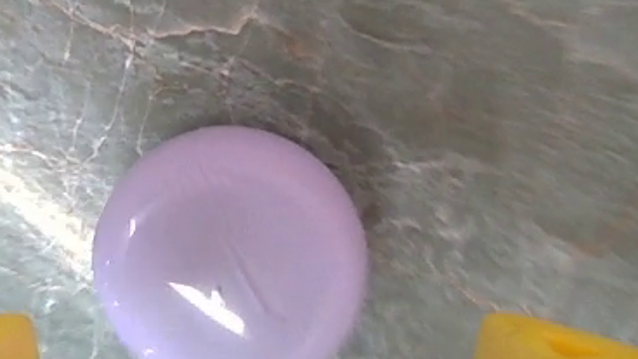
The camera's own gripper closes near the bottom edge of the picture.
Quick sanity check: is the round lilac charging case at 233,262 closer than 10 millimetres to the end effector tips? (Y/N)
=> N
